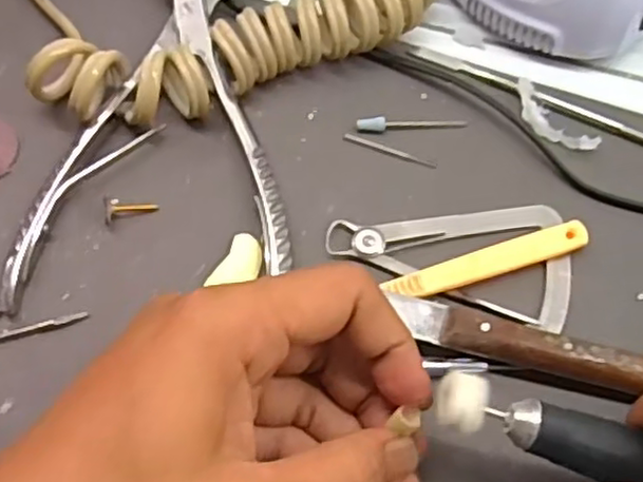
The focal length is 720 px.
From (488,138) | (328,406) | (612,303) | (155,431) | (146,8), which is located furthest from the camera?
(146,8)

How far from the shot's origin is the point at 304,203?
0.998 ft

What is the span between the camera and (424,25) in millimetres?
349

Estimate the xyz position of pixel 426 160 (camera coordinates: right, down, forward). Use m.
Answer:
(0.047, -0.035, 0.314)

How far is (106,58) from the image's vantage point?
302 millimetres

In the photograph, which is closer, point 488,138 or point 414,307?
point 414,307

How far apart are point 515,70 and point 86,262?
8.33 inches

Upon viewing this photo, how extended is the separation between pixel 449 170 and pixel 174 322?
0.15 metres

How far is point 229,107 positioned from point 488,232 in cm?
12.2

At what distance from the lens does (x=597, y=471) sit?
0.710 ft

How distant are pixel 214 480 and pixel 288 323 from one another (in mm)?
48

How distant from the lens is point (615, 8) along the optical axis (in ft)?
1.01

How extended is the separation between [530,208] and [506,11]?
96 mm

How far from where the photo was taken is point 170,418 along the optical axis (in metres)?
0.19

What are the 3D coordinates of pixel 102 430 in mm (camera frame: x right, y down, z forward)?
(-54, 48, 186)

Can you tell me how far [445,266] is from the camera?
11.09 inches

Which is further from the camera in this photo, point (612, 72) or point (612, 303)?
point (612, 72)

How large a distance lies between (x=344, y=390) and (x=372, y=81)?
151 mm

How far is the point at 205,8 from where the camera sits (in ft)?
1.09

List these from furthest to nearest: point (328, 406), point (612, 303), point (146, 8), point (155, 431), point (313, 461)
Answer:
point (146, 8)
point (612, 303)
point (328, 406)
point (313, 461)
point (155, 431)

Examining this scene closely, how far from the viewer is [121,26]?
348mm

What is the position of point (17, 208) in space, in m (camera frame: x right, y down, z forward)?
(-0.124, -0.014, 0.305)

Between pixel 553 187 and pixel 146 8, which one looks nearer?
pixel 553 187
